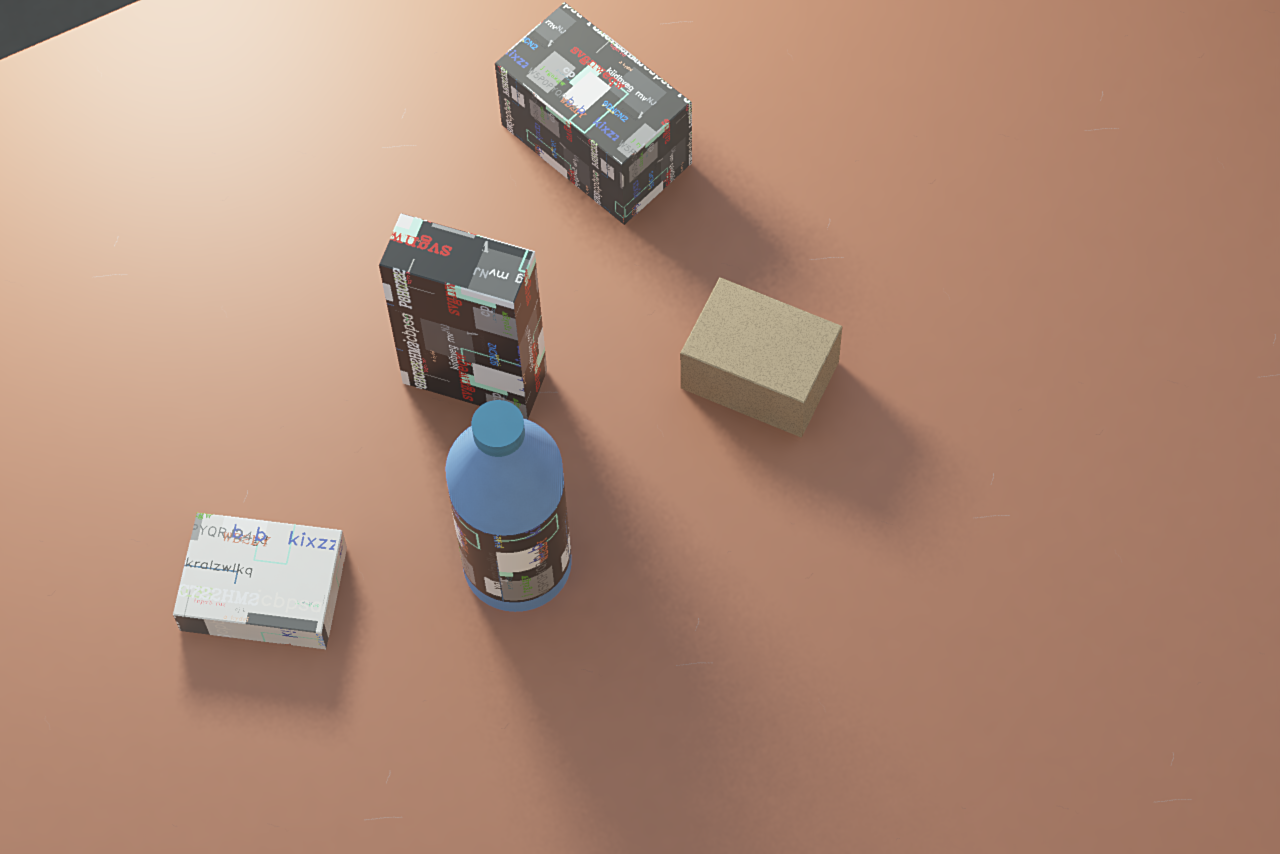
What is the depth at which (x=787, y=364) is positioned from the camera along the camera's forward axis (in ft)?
5.87

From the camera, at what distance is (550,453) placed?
5.428ft

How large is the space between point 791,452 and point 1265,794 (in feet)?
1.20

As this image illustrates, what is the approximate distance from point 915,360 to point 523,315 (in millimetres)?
279

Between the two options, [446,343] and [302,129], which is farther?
[302,129]

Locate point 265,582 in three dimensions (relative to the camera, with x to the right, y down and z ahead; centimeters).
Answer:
(-23.3, 9.7, 175.3)

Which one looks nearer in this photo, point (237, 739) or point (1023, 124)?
point (237, 739)

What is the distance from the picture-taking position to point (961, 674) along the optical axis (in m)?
1.75

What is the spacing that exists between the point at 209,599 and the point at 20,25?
4.387 ft

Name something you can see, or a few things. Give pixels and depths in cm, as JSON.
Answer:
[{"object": "box", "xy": [464, 314], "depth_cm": 172.4}]

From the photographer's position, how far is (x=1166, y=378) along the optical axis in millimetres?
1836

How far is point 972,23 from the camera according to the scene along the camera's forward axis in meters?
1.96

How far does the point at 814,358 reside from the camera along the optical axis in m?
1.79

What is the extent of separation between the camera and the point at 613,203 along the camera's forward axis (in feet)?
6.17

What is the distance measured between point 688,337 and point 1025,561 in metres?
0.26

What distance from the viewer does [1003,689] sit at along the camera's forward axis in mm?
1742

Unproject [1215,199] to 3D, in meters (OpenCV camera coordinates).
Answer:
(0.387, -0.153, 1.895)

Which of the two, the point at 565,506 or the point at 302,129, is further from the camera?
the point at 302,129
